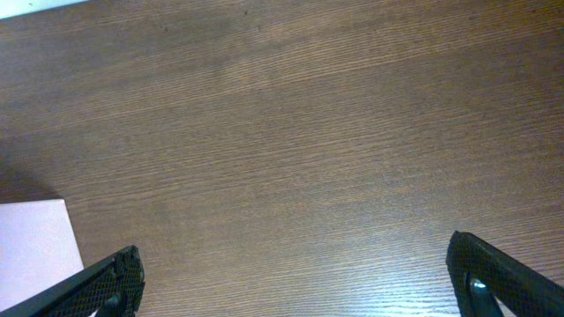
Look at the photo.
Of the spot at pixel 462,278 and the spot at pixel 474,156, the camera is farther from the spot at pixel 474,156.
The estimated depth of the spot at pixel 189,25 from the camera is 333 mm.
Going straight from the spot at pixel 474,156 to the spot at pixel 392,292 covers 168 mm.
In this image, the depth of the spot at pixel 344,35 is roughly 320 mm.
The spot at pixel 306,200 and the spot at pixel 381,154 are 94 mm apart.
The distance from the camera to the spot at pixel 306,200 is 308 mm.
